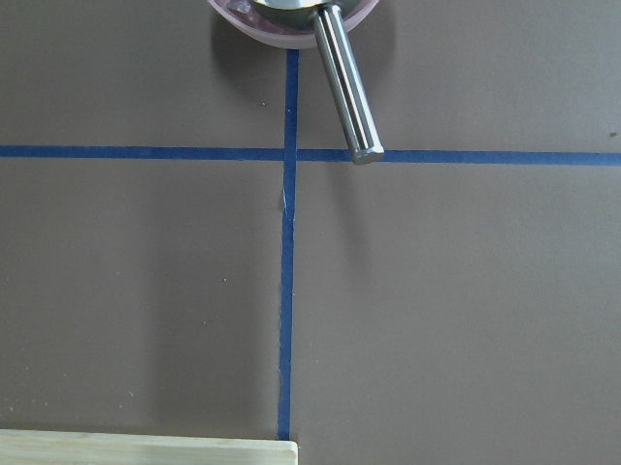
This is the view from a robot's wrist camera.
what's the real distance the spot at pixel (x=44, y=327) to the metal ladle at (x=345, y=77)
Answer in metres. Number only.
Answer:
0.320
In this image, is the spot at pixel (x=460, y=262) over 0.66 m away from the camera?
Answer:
no
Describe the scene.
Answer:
A plain flat surface is divided by crossing strips of tape. At the top, a shiny metal object with a straight handle rests on a round, curved-edged item that is partly out of view. A pale, wood-like strip lies along the bottom left edge.
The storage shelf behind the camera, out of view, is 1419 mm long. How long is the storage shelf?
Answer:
The storage shelf is 1419 mm long.
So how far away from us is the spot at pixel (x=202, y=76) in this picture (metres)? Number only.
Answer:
0.370
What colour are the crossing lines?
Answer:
Dark blue.
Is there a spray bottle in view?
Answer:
No, there is no spray bottle in view.
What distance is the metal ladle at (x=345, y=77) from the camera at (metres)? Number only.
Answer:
0.258
